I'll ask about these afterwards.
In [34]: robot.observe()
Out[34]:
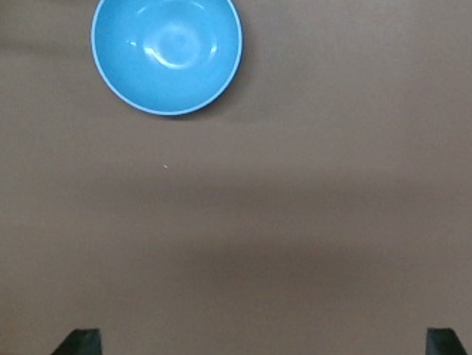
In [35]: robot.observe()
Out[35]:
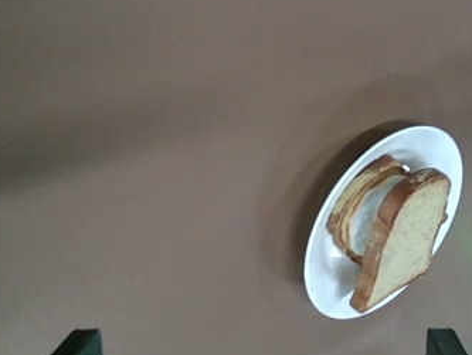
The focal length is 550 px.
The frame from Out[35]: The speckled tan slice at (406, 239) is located 39 centimeters from the end effector's fingertips.
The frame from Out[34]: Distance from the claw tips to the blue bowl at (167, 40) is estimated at 41 centimeters.
